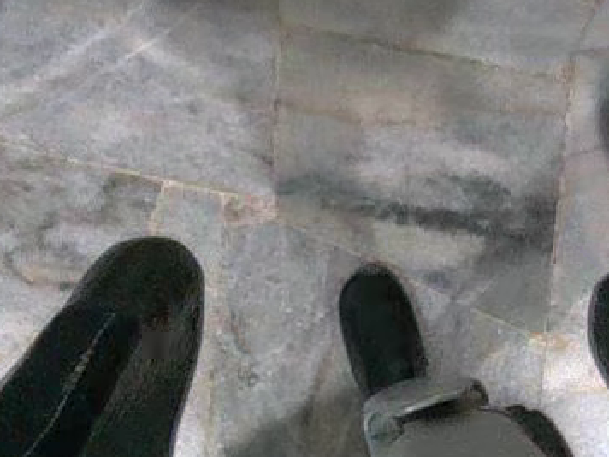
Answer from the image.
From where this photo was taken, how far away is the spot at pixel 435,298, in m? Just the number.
0.647
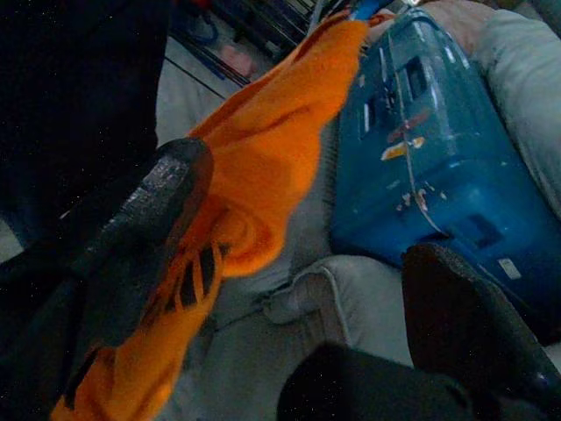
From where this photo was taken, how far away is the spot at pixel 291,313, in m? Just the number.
0.502
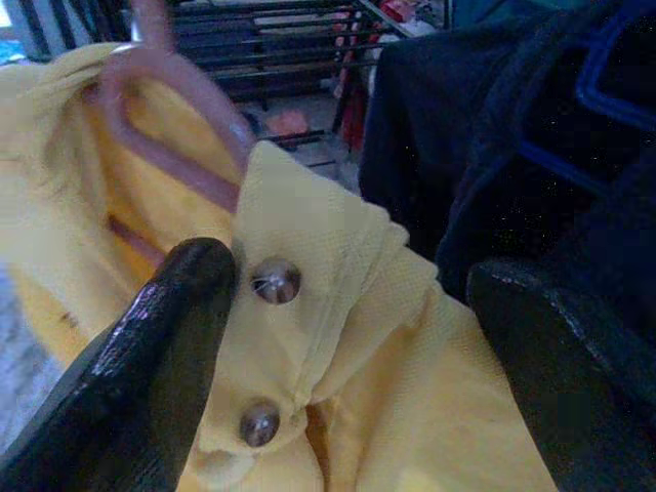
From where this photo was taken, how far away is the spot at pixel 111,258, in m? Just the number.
0.124
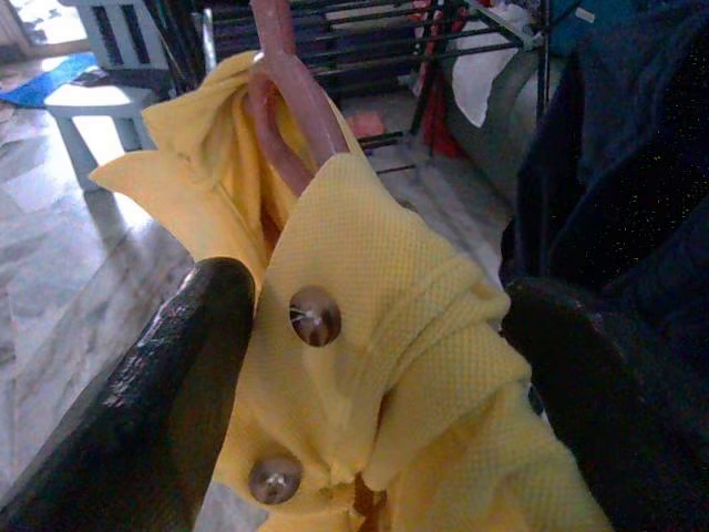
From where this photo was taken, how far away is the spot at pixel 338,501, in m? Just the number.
0.096
